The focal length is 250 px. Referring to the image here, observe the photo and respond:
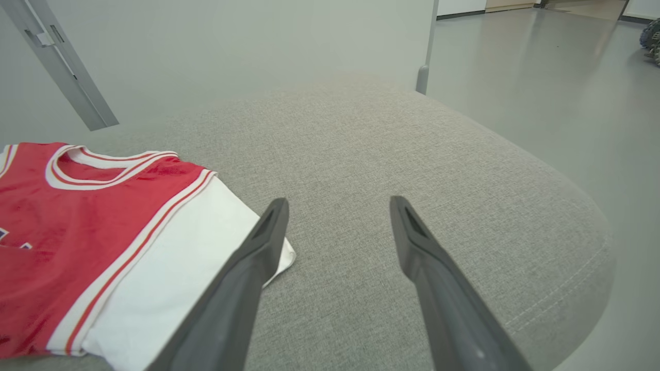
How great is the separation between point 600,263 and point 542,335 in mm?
87

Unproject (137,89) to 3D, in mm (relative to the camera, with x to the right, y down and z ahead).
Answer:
(-487, -244, 633)

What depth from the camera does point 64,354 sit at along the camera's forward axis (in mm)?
146

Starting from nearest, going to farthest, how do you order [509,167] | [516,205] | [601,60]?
[516,205], [509,167], [601,60]

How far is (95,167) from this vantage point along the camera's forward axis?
27.8cm

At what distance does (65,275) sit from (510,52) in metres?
2.91

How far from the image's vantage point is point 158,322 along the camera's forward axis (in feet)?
0.51

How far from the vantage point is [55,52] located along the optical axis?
20.78 inches

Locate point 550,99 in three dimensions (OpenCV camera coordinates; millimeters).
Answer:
(1333, -514, 1477)

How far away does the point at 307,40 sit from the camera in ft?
2.35

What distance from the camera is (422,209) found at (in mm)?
219

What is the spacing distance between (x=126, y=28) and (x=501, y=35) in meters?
3.19

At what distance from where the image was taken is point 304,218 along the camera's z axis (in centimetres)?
21.5

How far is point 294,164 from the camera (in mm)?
268

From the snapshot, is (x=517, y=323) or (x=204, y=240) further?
(x=204, y=240)

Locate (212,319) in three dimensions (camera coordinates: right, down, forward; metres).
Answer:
(-0.027, 0.031, 0.058)

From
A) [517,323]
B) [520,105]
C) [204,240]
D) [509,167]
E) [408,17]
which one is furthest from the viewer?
[520,105]

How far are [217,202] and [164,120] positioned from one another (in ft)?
0.80

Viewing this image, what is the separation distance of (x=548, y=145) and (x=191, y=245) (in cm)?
142.9

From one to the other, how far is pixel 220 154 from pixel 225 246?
0.427 ft

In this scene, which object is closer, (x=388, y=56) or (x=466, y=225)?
(x=466, y=225)

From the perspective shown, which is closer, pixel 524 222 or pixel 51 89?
pixel 524 222

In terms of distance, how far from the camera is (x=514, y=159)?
0.27 meters
